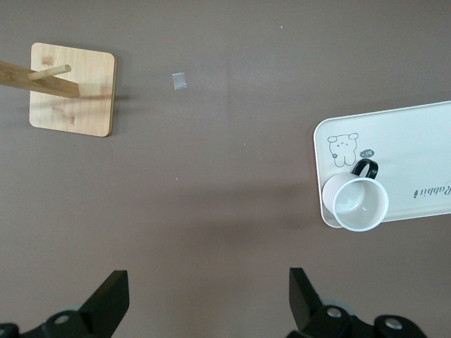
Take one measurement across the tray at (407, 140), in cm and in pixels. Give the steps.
Actual size: about 22.1 cm
Edges: (380, 111), (393, 220)
Apparent size = sqrt((393 - 380)^2 + (220 - 111)^2) = 110 px
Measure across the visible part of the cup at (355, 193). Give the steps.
Actual size: about 10.5 cm
Edges: (344, 173), (375, 226)
Apparent size = sqrt((375 - 344)^2 + (226 - 173)^2) = 61 px
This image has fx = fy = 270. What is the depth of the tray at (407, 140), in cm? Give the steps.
Distance from the camera = focal length * actual size / apparent size = 270 * 22.1 / 110 = 54.2 cm
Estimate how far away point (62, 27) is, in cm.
51.8
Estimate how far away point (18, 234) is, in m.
0.58
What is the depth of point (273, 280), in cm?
57.8
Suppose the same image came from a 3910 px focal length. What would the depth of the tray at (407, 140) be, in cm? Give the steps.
Distance from the camera = focal length * actual size / apparent size = 3910 * 22.1 / 110 = 785.6 cm
